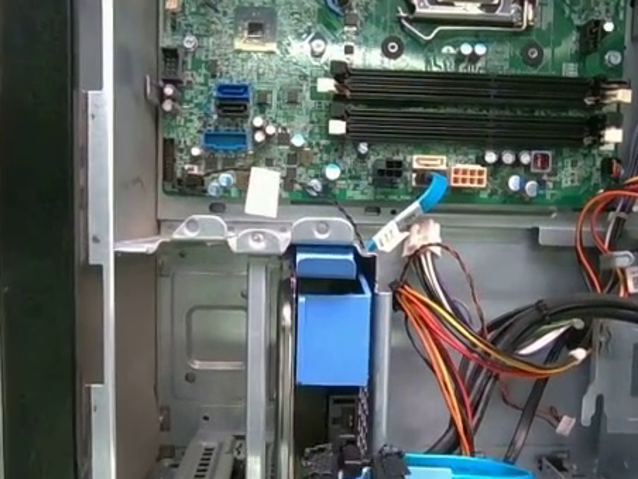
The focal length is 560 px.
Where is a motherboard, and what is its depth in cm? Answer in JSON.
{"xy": [359, 58], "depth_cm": 29.3}
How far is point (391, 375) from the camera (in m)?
0.318
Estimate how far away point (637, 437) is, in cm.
28.5
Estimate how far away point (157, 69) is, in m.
0.287
